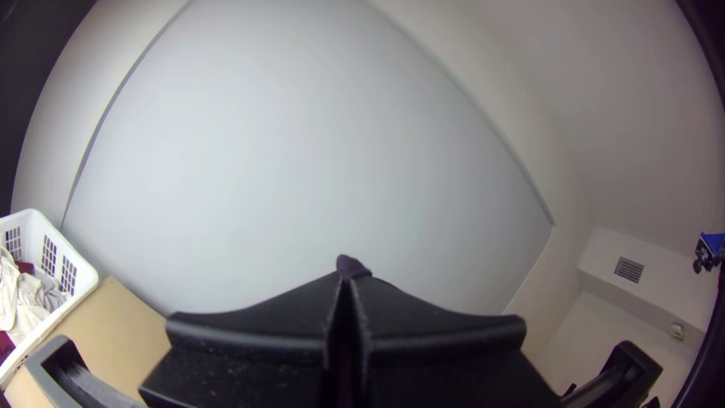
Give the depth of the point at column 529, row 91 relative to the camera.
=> 912mm
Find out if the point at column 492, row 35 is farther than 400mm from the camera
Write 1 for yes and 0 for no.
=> 1
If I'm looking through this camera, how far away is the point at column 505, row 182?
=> 920mm
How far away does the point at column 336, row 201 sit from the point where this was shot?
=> 792mm
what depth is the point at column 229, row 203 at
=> 729mm
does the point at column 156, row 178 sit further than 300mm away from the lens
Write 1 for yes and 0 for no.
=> 1
